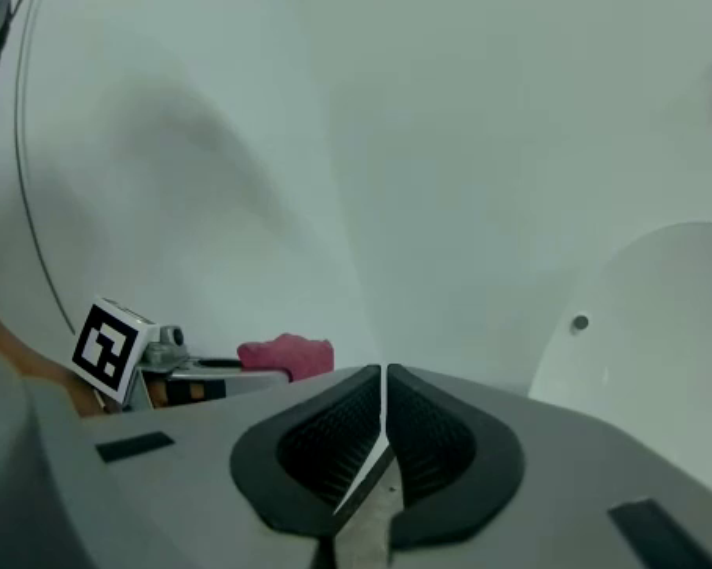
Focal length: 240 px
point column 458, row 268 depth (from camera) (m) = 0.556
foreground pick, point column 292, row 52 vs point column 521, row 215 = point column 521, row 215
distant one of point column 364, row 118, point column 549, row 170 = point column 364, row 118
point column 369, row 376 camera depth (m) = 0.099
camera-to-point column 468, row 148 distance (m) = 0.449
